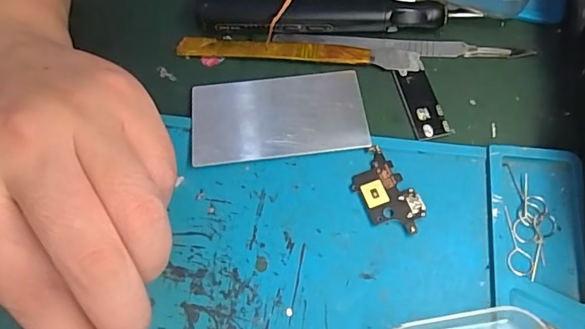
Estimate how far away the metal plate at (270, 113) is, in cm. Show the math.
Opposite edges: (190, 127), (364, 109)
True size ≈ 8.2 cm
Apparent size = sqrt((364 - 190)^2 + (127 - 109)^2) = 175 px
Focal length ≈ 490 px
Distance = focal length * true size / apparent size = 490 * 8.2 / 175 = 23.0 cm
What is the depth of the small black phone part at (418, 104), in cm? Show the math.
Opposite edges: (408, 71), (434, 139)
True size ≈ 3.5 cm
Apparent size = sqrt((434 - 408)^2 + (139 - 71)^2) = 73 px
Distance = focal length * true size / apparent size = 490 * 3.5 / 73 = 23.5 cm
